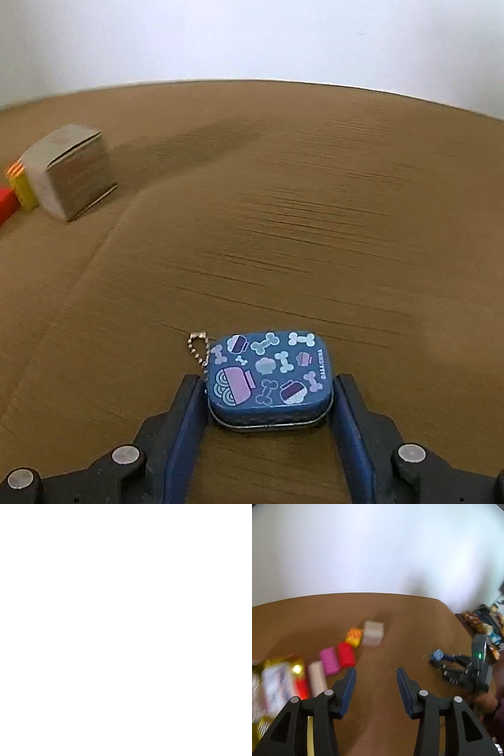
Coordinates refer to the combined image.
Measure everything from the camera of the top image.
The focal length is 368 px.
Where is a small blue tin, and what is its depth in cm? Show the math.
Location: (270, 379)
Opposite edges: (204, 387), (332, 374)
Apparent size = sqrt((332 - 204)^2 + (387 - 374)^2) = 129 px
True size ≈ 3.8 cm
Depth = focal length * true size / apparent size = 368 * 3.8 / 129 = 10.8 cm
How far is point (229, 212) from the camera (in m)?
0.202
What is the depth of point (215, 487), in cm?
11.5
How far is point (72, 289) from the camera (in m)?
0.169
